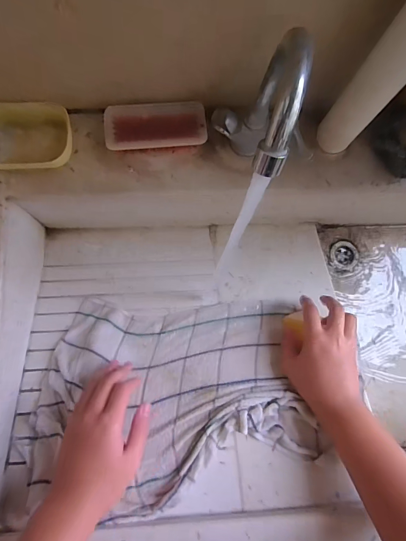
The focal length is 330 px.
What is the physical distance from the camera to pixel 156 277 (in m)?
0.568

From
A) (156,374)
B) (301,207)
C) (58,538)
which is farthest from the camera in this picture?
(301,207)

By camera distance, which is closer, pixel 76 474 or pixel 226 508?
pixel 76 474

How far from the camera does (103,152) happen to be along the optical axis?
1.458 ft

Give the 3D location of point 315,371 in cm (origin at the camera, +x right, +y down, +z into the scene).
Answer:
(14.9, 13.4, 44.1)

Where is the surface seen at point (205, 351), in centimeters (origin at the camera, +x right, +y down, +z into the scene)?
(0.4, 12.5, 50.6)

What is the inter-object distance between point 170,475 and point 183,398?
9.6 centimetres

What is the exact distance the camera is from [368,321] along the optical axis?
0.660m

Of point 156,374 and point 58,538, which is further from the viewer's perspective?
point 156,374

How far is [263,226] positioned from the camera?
62.7 centimetres

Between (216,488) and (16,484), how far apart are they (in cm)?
25.6

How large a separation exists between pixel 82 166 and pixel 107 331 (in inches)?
9.53

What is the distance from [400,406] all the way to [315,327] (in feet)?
1.105

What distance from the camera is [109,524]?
1.250 feet

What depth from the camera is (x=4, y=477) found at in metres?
0.408

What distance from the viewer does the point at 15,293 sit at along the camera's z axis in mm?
459

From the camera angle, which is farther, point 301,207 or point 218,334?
point 301,207

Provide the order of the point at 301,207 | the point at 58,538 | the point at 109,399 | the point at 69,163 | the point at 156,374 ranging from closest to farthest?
the point at 58,538, the point at 109,399, the point at 69,163, the point at 156,374, the point at 301,207

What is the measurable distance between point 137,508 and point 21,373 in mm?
245

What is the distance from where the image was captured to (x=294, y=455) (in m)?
0.435

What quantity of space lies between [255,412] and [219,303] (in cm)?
17.5

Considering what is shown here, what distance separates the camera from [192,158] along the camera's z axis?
0.457 m

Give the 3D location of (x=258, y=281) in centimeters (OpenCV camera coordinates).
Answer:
(9.5, 1.8, 57.7)
